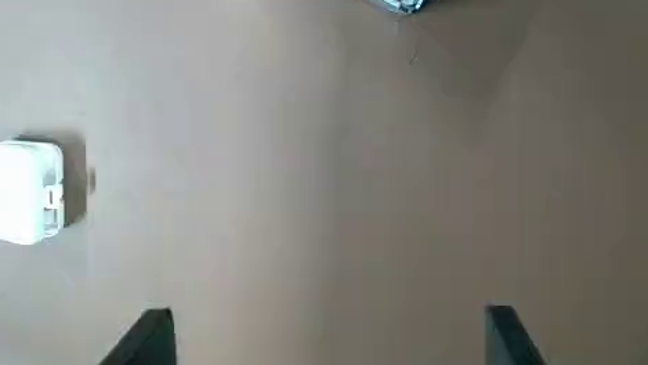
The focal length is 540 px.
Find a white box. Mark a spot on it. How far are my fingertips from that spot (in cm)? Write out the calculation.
Where the fingertips would meet: pixel (334, 312), depth ≈ 15.6 cm
White box: pixel (21, 190), depth ≈ 58.0 cm
Forward = object depth − fingertip depth = 58.0 − 15.6 = 42.4 cm
Right of the fingertips ≈ -36.6 cm
Down from the fingertips ≈ 1.6 cm
Total distance = √(forward² + right² + down²) = √(42.4² + (-36.6)² + 1.6²) = 56.0 cm
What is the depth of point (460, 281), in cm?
64.1
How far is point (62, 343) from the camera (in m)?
0.659
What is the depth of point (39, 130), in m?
0.616
